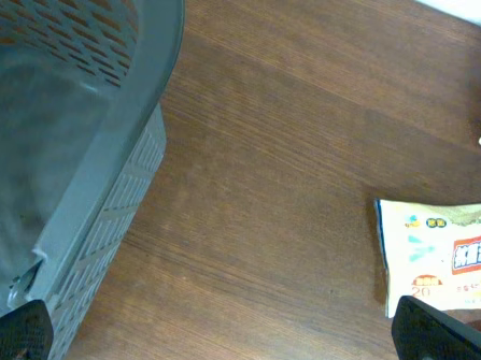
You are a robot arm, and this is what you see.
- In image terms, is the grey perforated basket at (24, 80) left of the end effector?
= yes
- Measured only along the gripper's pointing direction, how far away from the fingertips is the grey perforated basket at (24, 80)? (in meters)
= 0.349
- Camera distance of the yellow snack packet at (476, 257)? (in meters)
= 0.388
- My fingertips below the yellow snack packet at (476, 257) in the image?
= yes
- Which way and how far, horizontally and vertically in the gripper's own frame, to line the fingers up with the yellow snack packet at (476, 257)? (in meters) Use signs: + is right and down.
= [0.281, 0.162]
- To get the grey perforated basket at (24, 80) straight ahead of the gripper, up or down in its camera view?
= up
